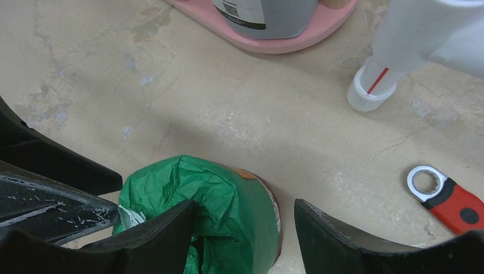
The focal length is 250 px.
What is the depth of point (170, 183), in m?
0.16
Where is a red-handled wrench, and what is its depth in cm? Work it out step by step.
Position in the image: (452, 204)
Endpoints: (435, 216), (458, 184)
Size in pixels = √((458 − 435)² + (216 − 184)²) = 39 px
Real size ≈ 3.4 cm
Depth = focal length × real size ÷ size in pixels = 250 × 3.4 ÷ 39 = 21.8 cm
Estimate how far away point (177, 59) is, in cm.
30.9
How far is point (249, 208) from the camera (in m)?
0.15
